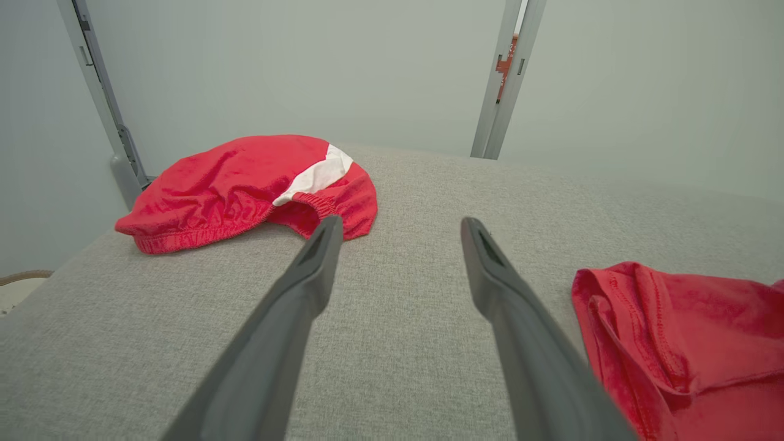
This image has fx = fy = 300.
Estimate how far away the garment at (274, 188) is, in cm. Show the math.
Real size ≈ 21.8 cm
Opposite edges: (136, 199), (371, 182)
Size in the image = √((371 - 136)² + (199 - 182)²) = 236 px
Depth = focal length · real size / size in the image = 300 · 21.8 / 236 = 27.7 cm
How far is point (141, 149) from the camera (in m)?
0.851
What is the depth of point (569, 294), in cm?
24.5
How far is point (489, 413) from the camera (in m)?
0.176
